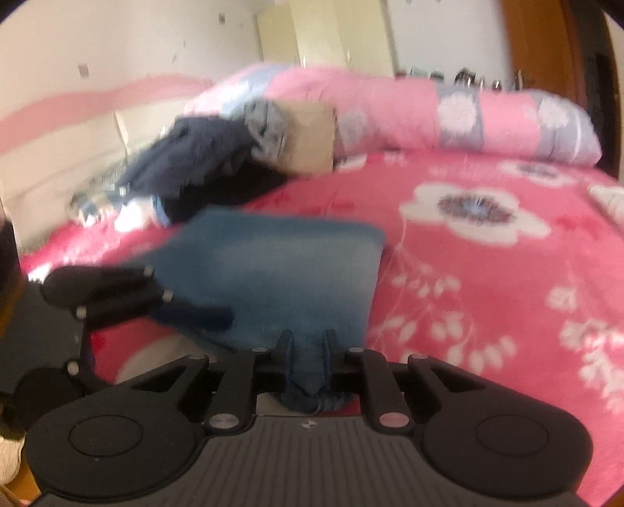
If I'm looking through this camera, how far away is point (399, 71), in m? Around 2.033 m.
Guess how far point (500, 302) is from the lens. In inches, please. Maybe 8.9 in.
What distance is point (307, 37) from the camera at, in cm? The camera is 188.0 cm from point (307, 37).
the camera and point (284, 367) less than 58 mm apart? No
